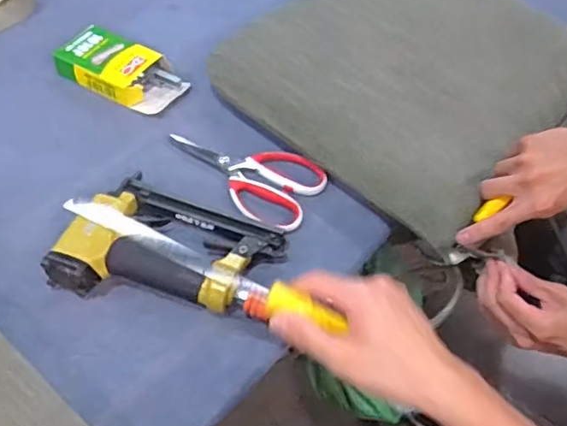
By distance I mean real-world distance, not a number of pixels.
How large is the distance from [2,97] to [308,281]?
466mm

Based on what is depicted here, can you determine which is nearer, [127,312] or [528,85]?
[127,312]

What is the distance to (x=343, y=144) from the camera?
2.067ft

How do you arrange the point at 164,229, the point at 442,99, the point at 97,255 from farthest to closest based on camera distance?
the point at 442,99, the point at 164,229, the point at 97,255

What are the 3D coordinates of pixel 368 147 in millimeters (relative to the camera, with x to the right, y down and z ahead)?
(93, -72, 624)

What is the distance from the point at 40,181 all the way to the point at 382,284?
39.6 cm

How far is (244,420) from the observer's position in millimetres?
1222

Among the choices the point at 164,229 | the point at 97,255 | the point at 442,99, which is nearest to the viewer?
the point at 97,255

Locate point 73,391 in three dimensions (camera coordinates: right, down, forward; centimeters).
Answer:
(-17.8, 15.0, 51.2)

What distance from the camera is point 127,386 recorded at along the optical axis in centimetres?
52.0

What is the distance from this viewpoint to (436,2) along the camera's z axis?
789mm

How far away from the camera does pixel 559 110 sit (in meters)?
0.721

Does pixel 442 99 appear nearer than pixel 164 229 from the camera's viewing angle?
No

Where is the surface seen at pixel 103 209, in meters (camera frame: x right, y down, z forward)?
(-0.175, -0.004, 0.573)

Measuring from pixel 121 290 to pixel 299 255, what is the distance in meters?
0.177

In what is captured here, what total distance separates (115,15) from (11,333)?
1.603 ft

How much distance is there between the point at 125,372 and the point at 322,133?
31.2 centimetres

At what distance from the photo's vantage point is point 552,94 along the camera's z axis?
0.714m

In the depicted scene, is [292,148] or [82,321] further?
[292,148]

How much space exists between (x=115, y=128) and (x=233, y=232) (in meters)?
0.211

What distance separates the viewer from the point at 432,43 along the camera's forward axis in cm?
76.2

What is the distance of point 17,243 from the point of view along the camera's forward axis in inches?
23.15

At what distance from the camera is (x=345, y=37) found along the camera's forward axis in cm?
72.2
